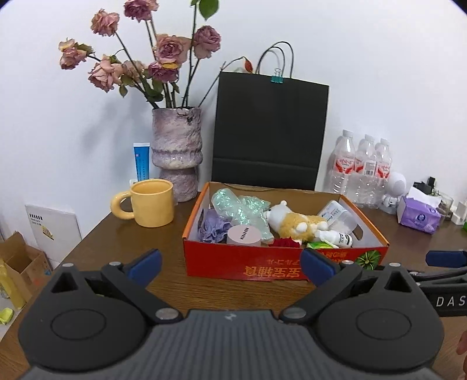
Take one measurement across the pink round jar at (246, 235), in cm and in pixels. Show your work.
Actual size ≈ 5.5 cm
Edges: (227, 234), (261, 236)
Size in pixels = √((261 - 227)² + (236 - 234)²) = 34 px
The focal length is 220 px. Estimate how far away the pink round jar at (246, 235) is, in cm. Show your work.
Depth = focal length · actual size / size in pixels = 220 · 5.5 / 34 = 35.6 cm
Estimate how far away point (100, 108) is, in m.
0.57
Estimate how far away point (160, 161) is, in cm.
50.0
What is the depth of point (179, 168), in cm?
50.6
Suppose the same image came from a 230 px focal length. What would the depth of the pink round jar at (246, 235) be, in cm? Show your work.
Depth = focal length · actual size / size in pixels = 230 · 5.5 / 34 = 37.2 cm
